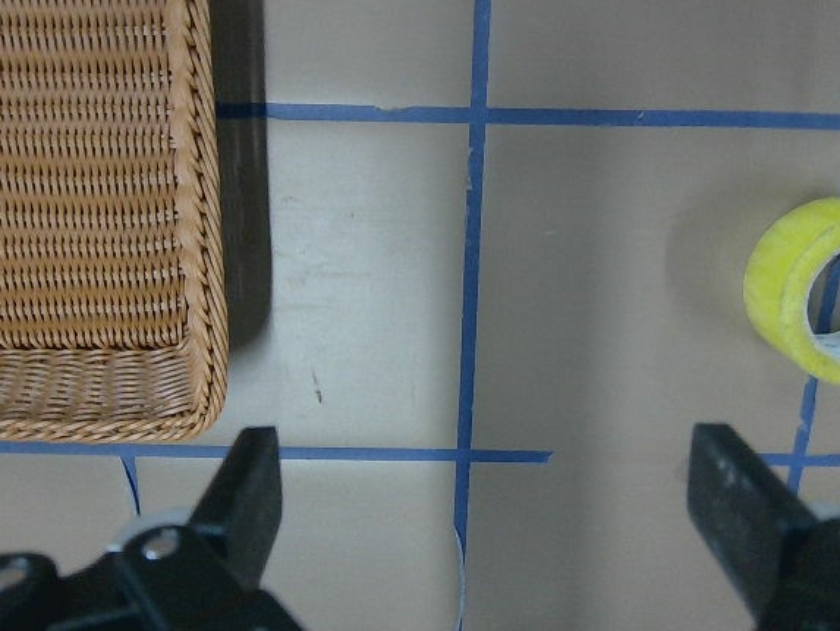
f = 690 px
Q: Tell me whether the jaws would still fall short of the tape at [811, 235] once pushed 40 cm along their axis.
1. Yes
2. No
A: 2
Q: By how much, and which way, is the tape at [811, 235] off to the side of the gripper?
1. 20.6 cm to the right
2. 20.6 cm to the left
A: 1
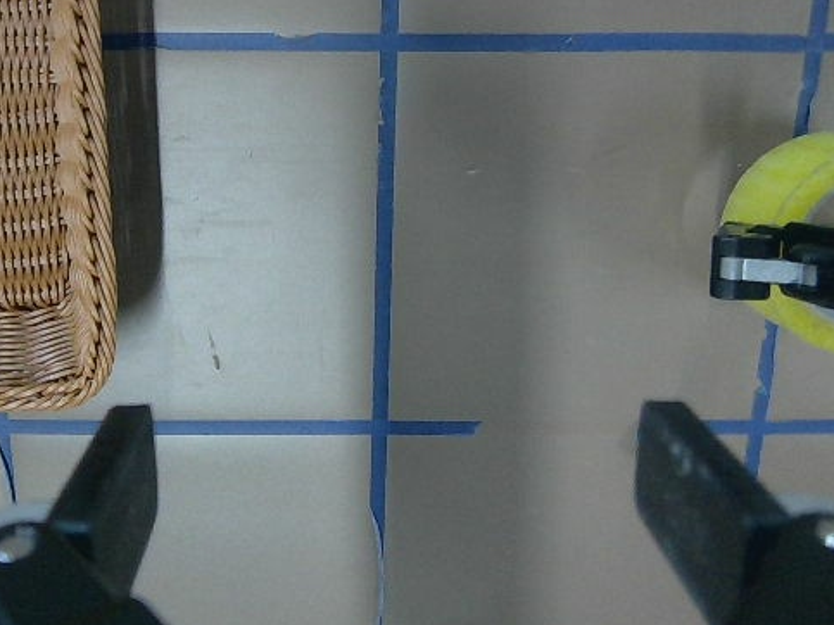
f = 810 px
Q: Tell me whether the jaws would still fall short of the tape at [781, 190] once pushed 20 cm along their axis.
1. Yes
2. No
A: 1
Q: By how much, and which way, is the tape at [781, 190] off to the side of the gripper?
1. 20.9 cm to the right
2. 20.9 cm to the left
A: 1
